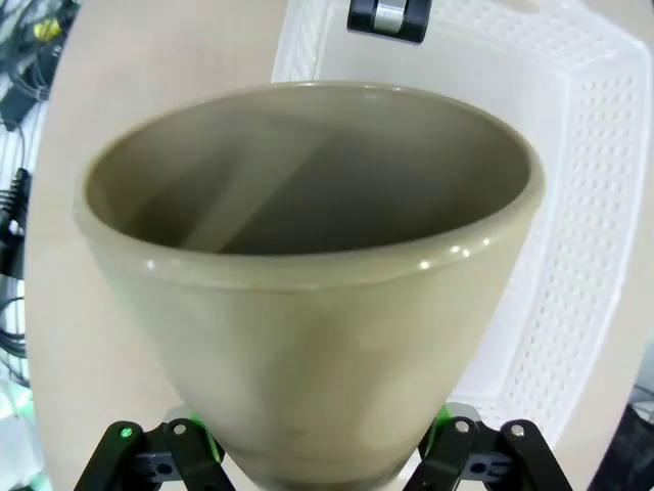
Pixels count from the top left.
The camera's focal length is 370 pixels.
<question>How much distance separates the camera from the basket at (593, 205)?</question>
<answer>19.6cm</answer>
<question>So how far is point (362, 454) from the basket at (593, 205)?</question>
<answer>21.8cm</answer>
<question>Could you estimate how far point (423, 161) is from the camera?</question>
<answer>10.4cm</answer>
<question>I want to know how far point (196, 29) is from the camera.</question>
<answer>22.9cm</answer>
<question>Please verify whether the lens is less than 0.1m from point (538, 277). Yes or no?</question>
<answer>No</answer>
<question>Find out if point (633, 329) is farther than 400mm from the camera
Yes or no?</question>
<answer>No</answer>
